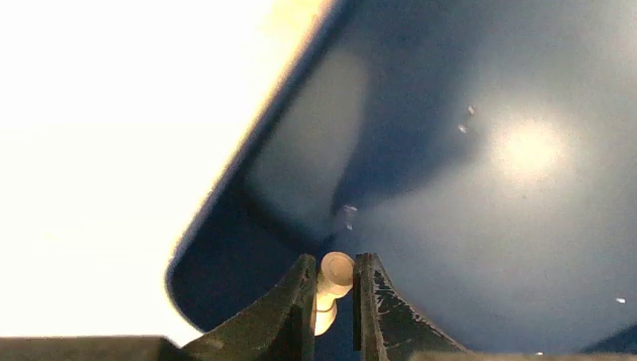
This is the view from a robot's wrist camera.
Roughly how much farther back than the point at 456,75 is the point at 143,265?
The front-to-back separation from the point at 456,75 back to the point at 143,265 is 9.7 cm.

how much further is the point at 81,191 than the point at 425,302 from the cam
The front-to-back separation from the point at 425,302 back to the point at 81,191 is 3.0 cm.

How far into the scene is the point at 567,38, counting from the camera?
The camera depth at the point at 567,38 is 11.7 cm.

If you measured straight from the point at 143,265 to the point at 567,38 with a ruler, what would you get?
The 3D distance between the point at 143,265 and the point at 567,38 comes to 21.2 cm.

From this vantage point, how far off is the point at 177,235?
By my estimate, the point at 177,235 is 21.0 cm from the camera.

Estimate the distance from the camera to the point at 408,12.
The distance from the camera to the point at 408,12 comes out to 12.8 cm.

